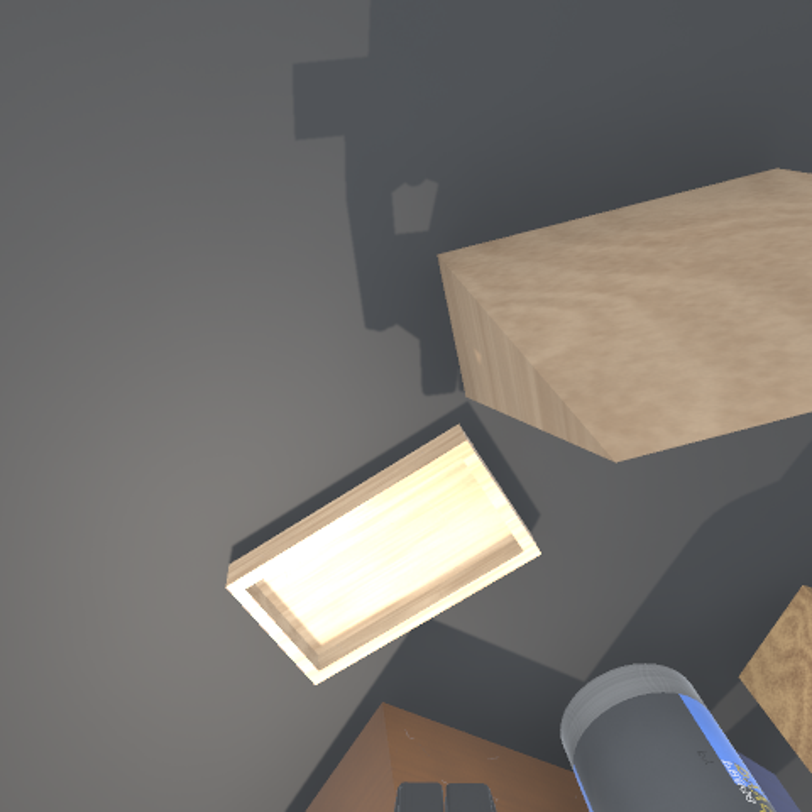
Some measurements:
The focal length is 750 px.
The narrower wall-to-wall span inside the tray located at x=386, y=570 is 4cm.
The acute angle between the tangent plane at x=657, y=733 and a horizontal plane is 90 deg.
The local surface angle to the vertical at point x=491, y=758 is 0 deg.
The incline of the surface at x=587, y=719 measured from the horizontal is 89 deg.
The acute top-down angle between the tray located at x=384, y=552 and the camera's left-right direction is 31 deg.
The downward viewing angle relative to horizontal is 66 deg.
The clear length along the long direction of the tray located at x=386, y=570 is 8cm.
